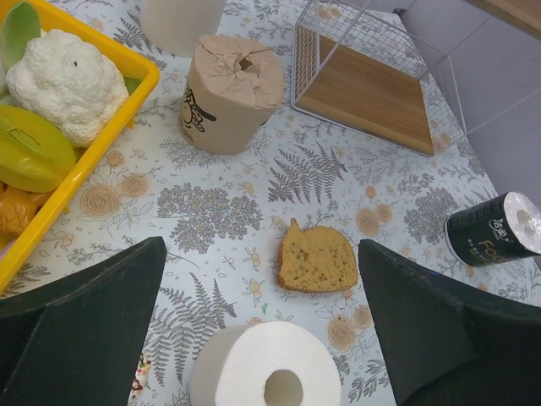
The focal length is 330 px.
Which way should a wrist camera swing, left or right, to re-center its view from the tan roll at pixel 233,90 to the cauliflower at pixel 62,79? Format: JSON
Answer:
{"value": "left"}
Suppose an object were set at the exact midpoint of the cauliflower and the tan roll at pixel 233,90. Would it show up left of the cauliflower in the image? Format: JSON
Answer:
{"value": "no"}
